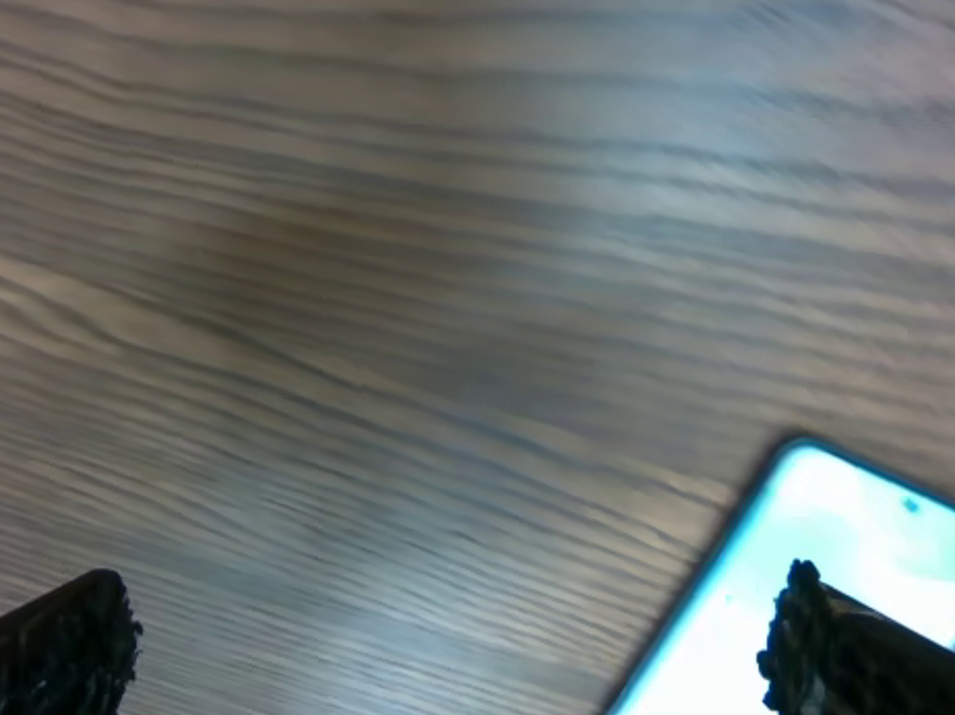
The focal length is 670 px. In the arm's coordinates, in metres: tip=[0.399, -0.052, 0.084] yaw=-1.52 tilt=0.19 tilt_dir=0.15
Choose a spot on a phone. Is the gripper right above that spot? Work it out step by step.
Phone: at (927, 561)
Spot straight below the gripper: (467, 410)
Error right in the image ≈ 0.125 m
Error up in the image ≈ -0.037 m
Image right, in the arm's axes = (cos(yaw), sin(yaw)) = (cos(-1.52), sin(-1.52)) = (0.051, -0.999)
Image up, in the arm's axes = (-sin(yaw), cos(yaw)) = (0.999, 0.051)
Move = error right × image right + error up × image up = 0.125 × (0.051, -0.999) + (-0.037) × (0.999, 0.051) = (-0.031, -0.127) m
Target = tip + move = (0.399, -0.052) + (-0.031, -0.127) = (0.368, -0.179) m
Distance to move = √((-0.031)² + (-0.127)²) = 0.131 m
Lined up (within 0.02 m)? 0.131 ≥ 0.02, so no
